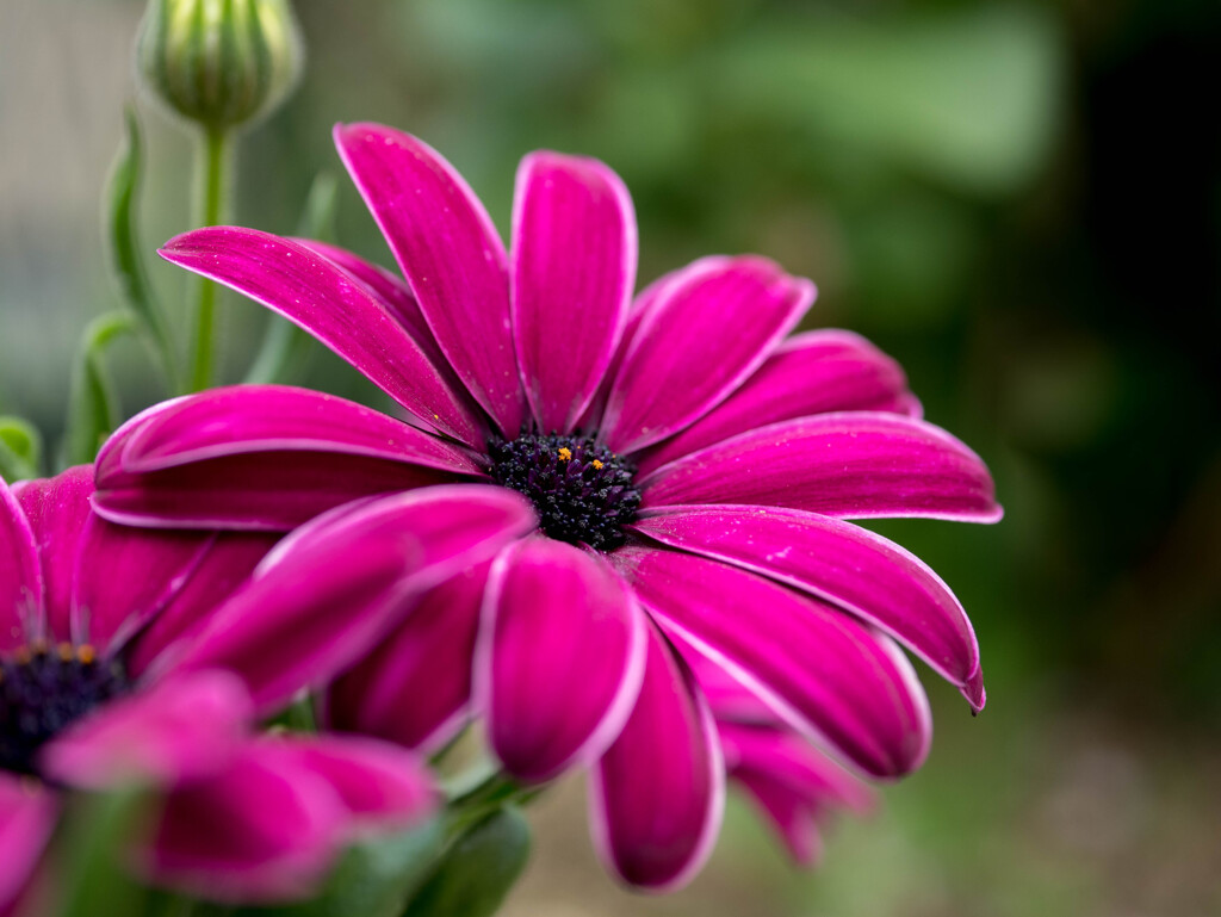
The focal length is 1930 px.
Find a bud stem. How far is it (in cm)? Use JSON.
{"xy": [208, 215], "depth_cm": 15.4}
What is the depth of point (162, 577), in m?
0.119
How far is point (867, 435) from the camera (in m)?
0.139
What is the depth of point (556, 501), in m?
0.142
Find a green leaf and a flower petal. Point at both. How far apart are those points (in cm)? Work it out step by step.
Green leaf: at (132, 247), depth ≈ 15.5 cm
Flower petal: at (351, 584), depth ≈ 10.4 cm
Gap across the image ≈ 3.4 cm
Depth gap = 15.5 - 10.4 = 5.1 cm
Total distance = √(gap across the image² + depth gap²) = √(3.4² + 5.1²) = 6.1 cm
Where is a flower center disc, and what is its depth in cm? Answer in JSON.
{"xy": [570, 487], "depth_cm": 14.5}
